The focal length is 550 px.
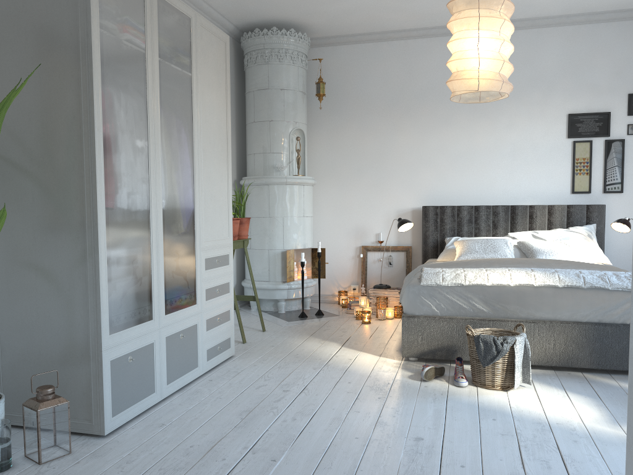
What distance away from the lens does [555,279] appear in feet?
11.1

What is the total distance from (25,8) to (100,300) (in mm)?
1322

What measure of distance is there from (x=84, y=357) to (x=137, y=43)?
7.66 ft

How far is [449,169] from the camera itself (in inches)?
220

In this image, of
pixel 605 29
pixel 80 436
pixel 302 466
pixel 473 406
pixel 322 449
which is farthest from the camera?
pixel 605 29

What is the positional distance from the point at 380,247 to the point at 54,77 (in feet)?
12.9

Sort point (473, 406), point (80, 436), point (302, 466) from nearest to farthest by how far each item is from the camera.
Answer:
point (302, 466) < point (80, 436) < point (473, 406)

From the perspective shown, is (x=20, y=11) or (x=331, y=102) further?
(x=331, y=102)

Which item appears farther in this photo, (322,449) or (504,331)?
(504,331)

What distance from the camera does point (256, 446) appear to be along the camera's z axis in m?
2.35

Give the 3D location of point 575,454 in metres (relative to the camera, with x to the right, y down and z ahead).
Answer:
(1.06, 0.85, 2.25)

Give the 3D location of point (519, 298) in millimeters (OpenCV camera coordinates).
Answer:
(1258, 315, 3396)

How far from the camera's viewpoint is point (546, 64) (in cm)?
529

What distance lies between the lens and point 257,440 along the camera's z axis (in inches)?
94.9

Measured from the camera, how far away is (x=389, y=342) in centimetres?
416

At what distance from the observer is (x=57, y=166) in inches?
95.1

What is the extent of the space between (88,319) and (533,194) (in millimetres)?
4410

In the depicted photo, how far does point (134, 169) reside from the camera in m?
3.34

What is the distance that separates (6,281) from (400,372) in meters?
2.24

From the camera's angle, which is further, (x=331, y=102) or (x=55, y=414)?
(x=331, y=102)

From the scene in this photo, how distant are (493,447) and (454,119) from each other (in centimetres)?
391

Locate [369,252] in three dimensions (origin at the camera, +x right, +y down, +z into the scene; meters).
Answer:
(0.57, 0.05, 5.86)

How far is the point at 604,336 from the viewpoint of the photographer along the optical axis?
3.30m
